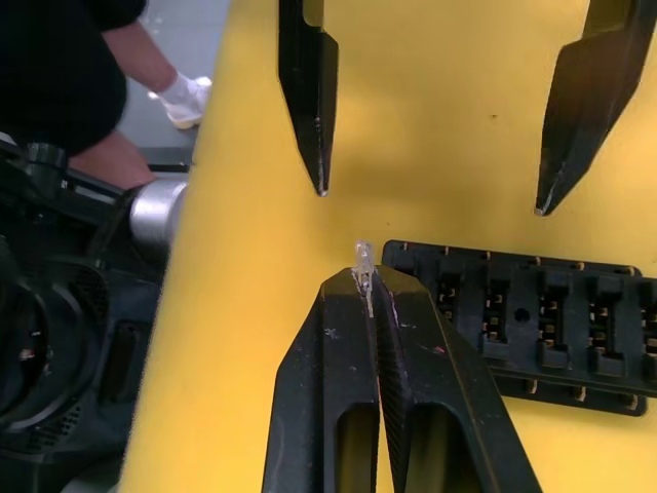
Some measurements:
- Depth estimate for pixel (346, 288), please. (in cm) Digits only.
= 8.2
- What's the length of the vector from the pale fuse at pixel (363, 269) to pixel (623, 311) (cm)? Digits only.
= 8.3
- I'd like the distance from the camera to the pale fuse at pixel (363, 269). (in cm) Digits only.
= 9.8
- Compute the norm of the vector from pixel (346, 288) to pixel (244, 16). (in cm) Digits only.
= 18.0
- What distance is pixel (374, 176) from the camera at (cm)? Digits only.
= 16.7
